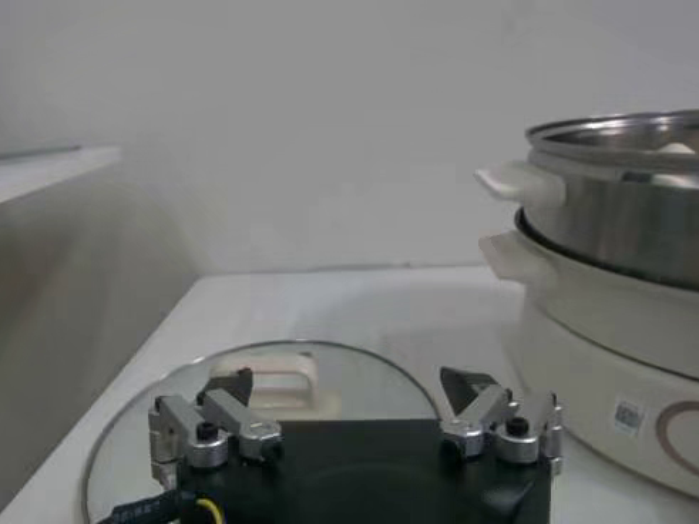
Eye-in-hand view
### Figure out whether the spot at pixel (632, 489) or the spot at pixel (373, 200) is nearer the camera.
The closer one is the spot at pixel (632, 489).

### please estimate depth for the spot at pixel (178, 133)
I'd say 64.4 cm.

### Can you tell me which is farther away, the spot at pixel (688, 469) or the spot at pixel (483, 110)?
The more distant is the spot at pixel (483, 110).

